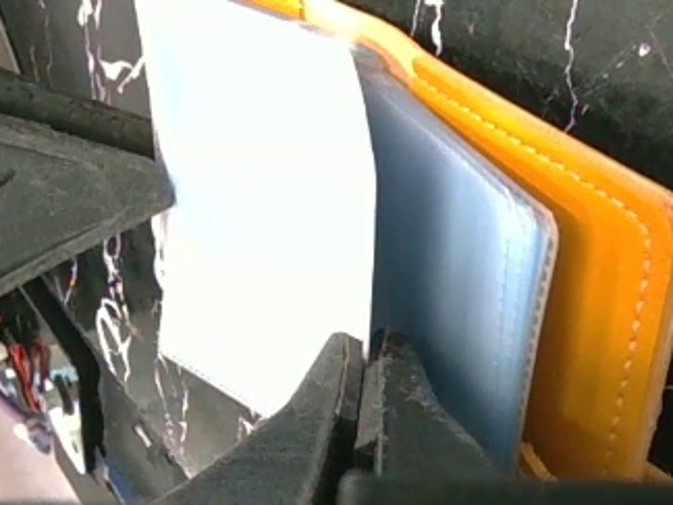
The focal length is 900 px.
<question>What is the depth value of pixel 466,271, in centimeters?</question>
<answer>12.1</answer>
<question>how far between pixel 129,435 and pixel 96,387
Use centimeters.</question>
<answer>3.0</answer>
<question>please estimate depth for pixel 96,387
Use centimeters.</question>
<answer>38.1</answer>
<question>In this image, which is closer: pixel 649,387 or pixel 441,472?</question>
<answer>pixel 441,472</answer>
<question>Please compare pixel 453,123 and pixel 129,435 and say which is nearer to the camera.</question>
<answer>pixel 453,123</answer>
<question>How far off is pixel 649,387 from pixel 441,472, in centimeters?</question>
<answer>3.6</answer>
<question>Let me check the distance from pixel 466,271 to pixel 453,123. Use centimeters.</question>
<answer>2.4</answer>
